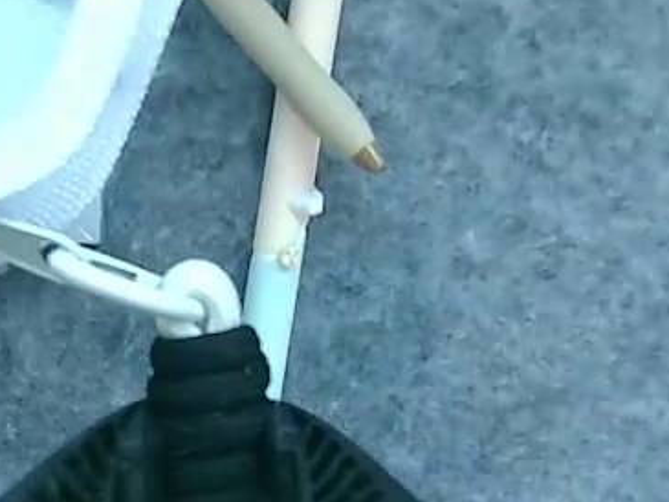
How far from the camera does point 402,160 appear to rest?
7.85 inches

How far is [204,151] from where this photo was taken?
0.202 metres

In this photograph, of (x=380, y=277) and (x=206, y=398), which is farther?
(x=380, y=277)

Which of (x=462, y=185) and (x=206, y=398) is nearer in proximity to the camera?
(x=206, y=398)

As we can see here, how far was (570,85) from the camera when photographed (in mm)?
198

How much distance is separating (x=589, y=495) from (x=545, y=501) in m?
0.010

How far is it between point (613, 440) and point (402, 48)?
104 mm

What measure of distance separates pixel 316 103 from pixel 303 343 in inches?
2.28

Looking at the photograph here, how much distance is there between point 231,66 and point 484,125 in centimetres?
6.2

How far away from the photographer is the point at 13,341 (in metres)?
0.204

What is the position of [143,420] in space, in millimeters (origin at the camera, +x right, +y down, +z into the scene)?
(-28, 25, 118)

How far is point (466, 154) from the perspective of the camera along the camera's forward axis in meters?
0.199

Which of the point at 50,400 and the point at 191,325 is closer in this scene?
the point at 191,325

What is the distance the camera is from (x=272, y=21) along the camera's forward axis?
0.185 m

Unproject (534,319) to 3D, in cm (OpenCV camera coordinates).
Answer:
(4.6, 1.6, 19.7)

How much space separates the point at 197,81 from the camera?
0.663 ft

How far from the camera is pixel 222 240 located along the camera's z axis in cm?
20.2

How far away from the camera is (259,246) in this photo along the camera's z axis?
19.6 centimetres

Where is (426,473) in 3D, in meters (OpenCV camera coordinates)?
(0.022, 0.053, 0.197)
